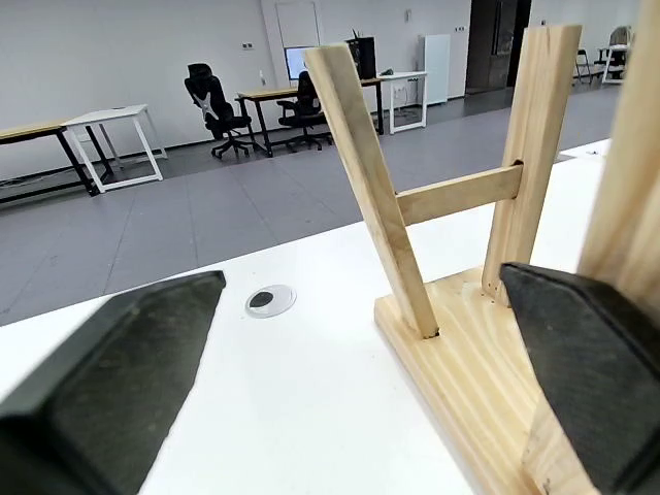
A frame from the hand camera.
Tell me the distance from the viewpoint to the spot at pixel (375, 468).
From where the picture was taken, the spot at pixel (375, 468) is about 0.208 m away.

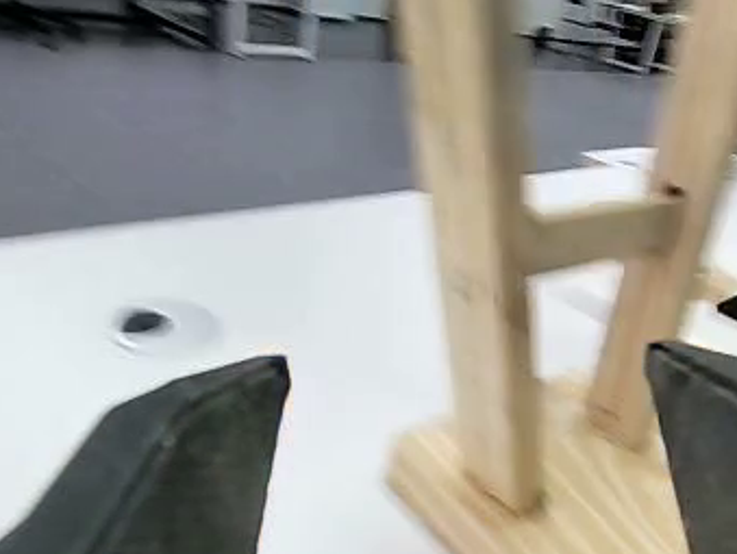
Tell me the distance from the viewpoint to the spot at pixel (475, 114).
From where the picture was taken, the spot at pixel (475, 114) is about 0.201 m away.

